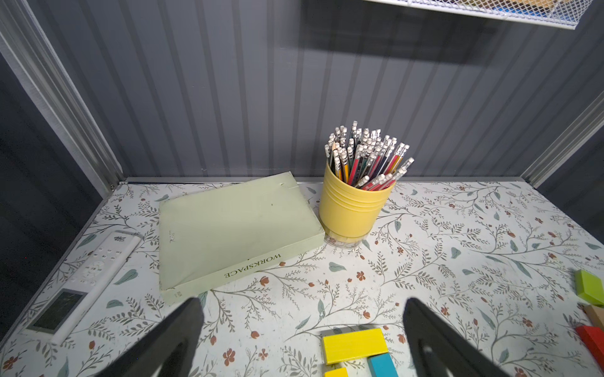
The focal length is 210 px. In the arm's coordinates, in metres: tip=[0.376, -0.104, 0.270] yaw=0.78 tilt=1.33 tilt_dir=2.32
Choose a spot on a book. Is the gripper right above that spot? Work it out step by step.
Book: at (236, 228)
Going straight down, the gripper lands: below the picture
Gap right in the picture ≈ -0.094 m
Gap up in the picture ≈ 0.205 m
Picture right, in the arm's axes = (cos(yaw), sin(yaw)) = (cos(0.78), sin(0.78)) = (0.711, 0.703)
Picture up, in the arm's axes = (-sin(yaw), cos(yaw)) = (-0.703, 0.711)
Move = gap right × picture right + gap up × picture up = -0.094 × (0.711, 0.703) + 0.205 × (-0.703, 0.711) = (-0.211, 0.080) m
Target = tip + move = (0.376, -0.104) + (-0.211, 0.080) = (0.165, -0.024) m
Length of the move = √((-0.211)² + 0.080²) = 0.226 m
Lined up (within 0.02 m)? 0.226 ≥ 0.02, so no
